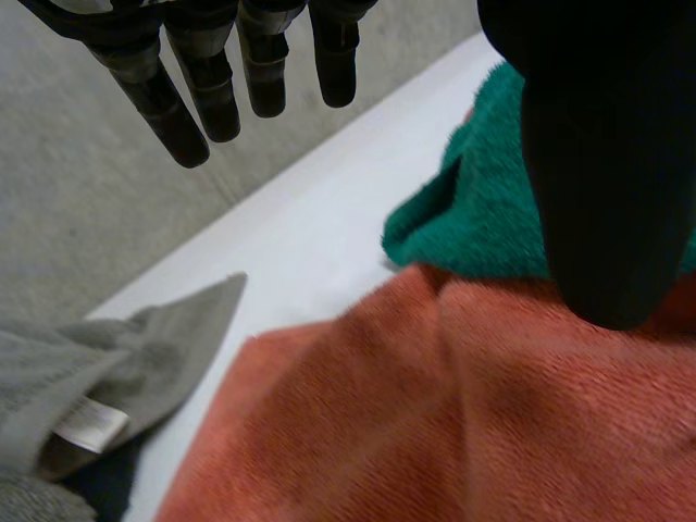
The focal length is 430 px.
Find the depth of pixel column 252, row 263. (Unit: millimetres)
The camera is 431 mm from pixel column 252, row 263.

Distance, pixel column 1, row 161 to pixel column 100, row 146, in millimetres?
About 108 mm apart.

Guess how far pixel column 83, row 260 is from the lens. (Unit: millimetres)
I'd estimate 580 mm.

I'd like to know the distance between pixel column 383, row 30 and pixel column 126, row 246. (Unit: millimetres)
They're about 585 mm apart.

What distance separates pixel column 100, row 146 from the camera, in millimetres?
Looks like 556 mm.

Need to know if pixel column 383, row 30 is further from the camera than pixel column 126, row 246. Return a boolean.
True

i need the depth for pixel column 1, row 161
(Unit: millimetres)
Around 508 mm.

